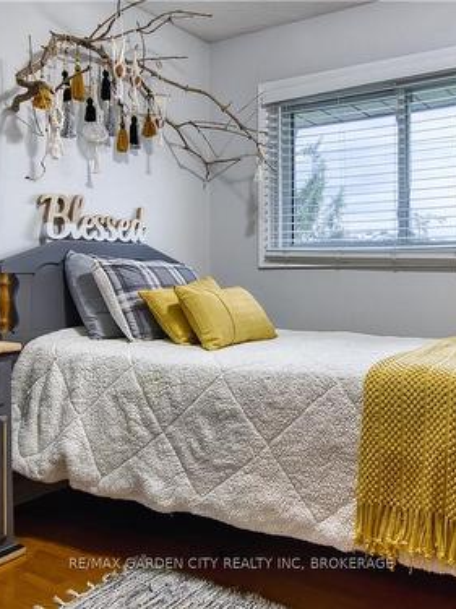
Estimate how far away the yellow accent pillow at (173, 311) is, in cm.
245.1
